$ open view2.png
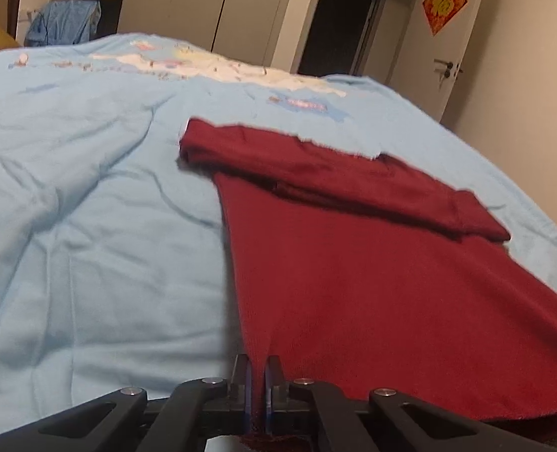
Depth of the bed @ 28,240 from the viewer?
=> Roughly 241 mm.
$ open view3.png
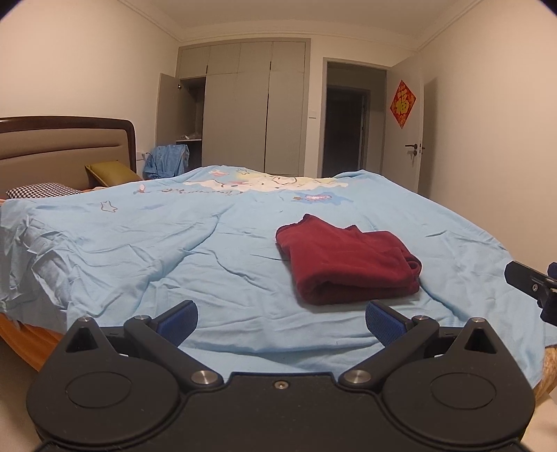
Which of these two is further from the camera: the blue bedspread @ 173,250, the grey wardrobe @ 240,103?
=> The grey wardrobe.
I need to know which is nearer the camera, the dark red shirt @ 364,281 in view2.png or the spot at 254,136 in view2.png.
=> The dark red shirt @ 364,281 in view2.png.
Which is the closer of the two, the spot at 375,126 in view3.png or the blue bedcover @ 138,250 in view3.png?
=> The blue bedcover @ 138,250 in view3.png.
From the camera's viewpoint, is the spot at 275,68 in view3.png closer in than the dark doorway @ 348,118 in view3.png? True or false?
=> True.
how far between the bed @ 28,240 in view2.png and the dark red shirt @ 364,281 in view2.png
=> Roughly 266 mm.
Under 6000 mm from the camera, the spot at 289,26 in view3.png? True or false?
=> True.
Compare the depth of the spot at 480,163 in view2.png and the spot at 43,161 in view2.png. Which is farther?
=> The spot at 480,163 in view2.png.
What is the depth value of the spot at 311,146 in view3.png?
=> Roughly 3028 mm.
